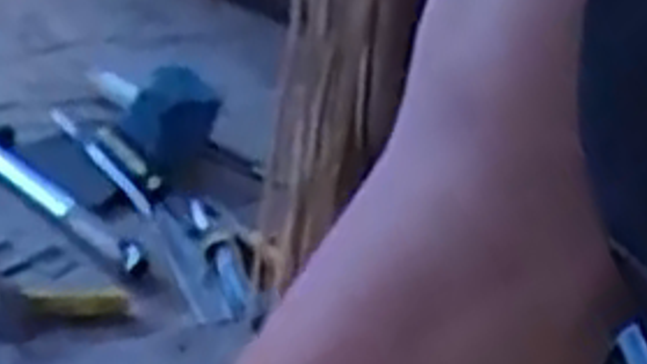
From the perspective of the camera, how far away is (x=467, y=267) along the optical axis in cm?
28.7

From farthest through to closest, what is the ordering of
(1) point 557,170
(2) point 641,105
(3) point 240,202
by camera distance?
(3) point 240,202 → (1) point 557,170 → (2) point 641,105

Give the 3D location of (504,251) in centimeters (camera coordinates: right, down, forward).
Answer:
(3.4, 1.3, 27.9)

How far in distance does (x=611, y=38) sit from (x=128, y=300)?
0.760 metres

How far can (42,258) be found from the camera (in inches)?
39.05

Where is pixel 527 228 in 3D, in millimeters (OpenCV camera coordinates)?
(37, 9, 273)

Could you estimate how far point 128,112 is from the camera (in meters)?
1.113

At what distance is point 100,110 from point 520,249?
884 mm

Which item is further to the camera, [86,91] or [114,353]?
[86,91]

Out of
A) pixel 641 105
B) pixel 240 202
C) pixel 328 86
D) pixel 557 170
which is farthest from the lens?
pixel 240 202

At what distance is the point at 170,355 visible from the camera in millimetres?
933

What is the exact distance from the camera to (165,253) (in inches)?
39.85

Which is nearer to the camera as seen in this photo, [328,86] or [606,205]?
[606,205]

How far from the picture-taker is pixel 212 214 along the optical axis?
1.028 meters

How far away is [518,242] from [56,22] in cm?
105.3

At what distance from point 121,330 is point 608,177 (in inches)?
28.74

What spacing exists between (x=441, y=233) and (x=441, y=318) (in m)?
0.020

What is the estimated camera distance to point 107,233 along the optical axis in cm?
102.6

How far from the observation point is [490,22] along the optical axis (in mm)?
264

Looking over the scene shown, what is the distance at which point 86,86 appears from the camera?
3.893 ft

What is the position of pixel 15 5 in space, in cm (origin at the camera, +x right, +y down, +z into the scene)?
(-26.6, -15.2, 128.9)

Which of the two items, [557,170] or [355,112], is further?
[355,112]

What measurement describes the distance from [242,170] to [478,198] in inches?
30.81
